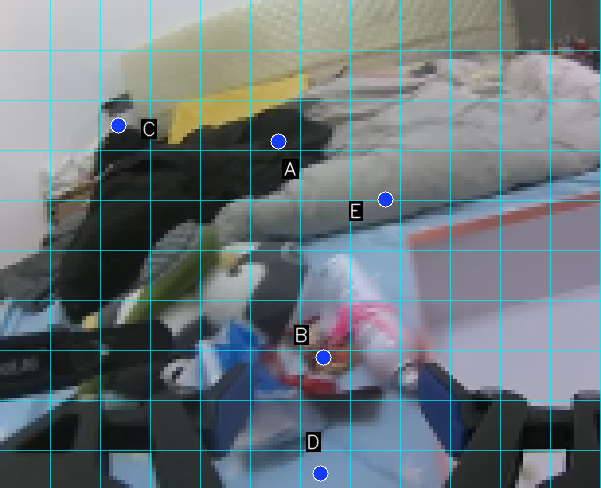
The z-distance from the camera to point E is 70.6 centimetres.
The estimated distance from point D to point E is 45.5 centimetres.
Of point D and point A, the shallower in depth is point D.
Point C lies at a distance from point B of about 203.0 centimetres.
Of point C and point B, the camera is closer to point B.
